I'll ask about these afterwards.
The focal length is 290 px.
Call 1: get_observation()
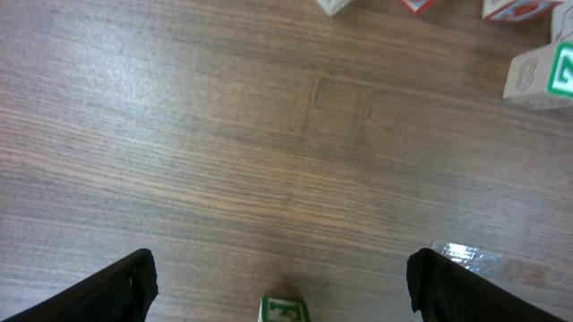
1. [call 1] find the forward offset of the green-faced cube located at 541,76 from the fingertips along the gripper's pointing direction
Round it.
Roughly 10 centimeters
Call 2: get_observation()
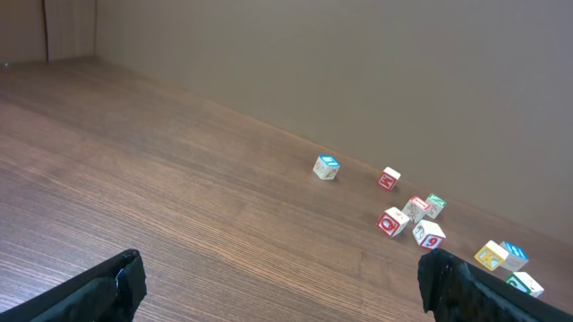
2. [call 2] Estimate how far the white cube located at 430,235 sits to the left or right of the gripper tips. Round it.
21 centimeters to the right
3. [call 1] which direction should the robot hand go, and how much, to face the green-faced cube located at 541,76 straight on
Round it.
15 centimeters to the right, then 4 centimeters up
